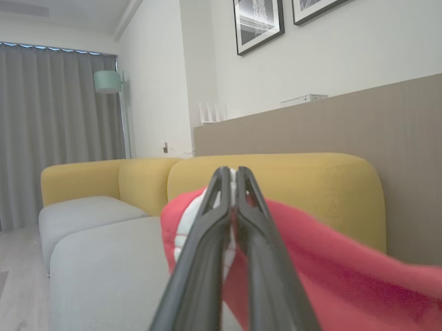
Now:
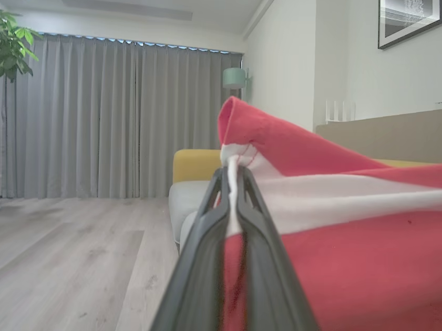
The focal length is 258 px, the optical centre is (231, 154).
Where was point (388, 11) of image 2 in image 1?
[243, 19]
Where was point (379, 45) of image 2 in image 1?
[238, 52]
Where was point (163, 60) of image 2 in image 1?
[15, 62]
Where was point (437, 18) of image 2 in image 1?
[278, 29]
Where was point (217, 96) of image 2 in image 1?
[91, 102]
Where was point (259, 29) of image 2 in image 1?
[130, 30]
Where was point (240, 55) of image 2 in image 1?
[114, 57]
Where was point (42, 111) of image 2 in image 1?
out of view
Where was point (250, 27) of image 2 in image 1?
[121, 28]
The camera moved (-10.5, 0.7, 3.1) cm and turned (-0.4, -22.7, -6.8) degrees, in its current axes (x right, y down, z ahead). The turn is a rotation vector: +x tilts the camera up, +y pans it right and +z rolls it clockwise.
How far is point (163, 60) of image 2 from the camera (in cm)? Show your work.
In image 1: (15, 62)
Lens distortion: too large to triangulate
Estimated depth ~ 340.9 cm
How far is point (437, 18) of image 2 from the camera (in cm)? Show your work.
In image 1: (278, 29)
Lens distortion: too large to triangulate
Estimated depth ~ 121.6 cm
